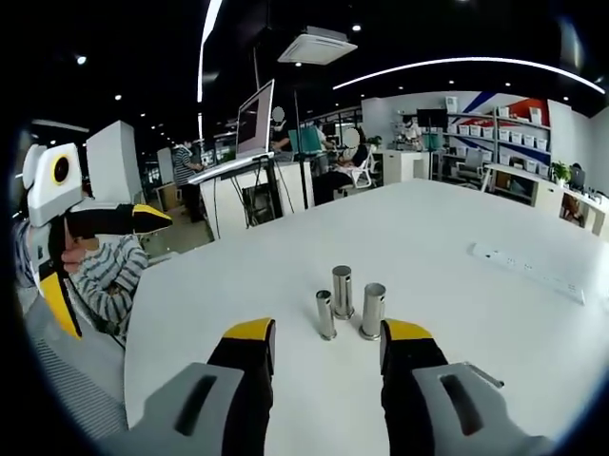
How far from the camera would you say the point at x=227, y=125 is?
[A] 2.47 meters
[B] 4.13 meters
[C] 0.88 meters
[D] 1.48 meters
B

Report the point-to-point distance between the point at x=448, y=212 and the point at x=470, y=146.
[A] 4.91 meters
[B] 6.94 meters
A

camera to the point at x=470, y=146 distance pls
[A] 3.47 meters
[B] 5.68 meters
A

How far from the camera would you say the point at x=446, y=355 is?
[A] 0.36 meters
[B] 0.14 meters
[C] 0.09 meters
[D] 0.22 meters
B

